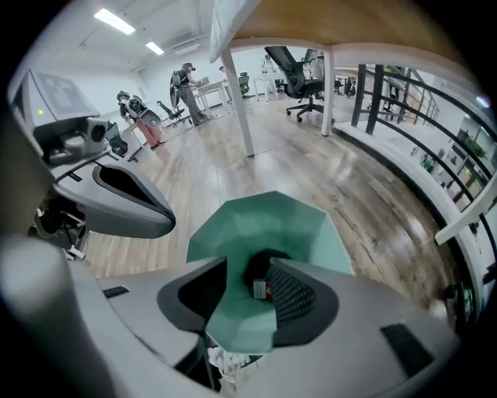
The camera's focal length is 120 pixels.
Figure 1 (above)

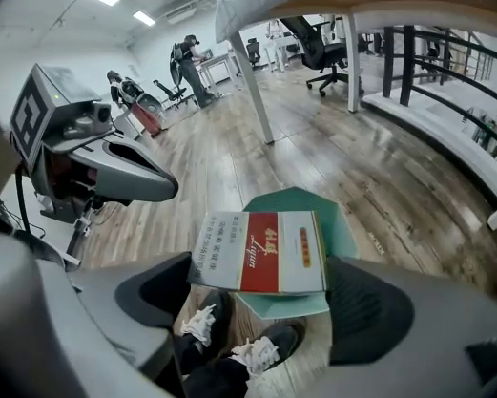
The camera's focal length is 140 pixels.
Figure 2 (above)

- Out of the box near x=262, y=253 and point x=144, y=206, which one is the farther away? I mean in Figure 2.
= point x=144, y=206
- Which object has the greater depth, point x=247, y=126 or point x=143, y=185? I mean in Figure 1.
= point x=247, y=126
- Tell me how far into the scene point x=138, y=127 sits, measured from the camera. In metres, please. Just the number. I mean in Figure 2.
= 3.074
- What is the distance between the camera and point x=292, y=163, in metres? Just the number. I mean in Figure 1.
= 0.657
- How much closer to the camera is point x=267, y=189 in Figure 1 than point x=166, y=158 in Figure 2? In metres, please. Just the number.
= 0.795
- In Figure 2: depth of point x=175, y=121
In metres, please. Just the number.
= 2.453
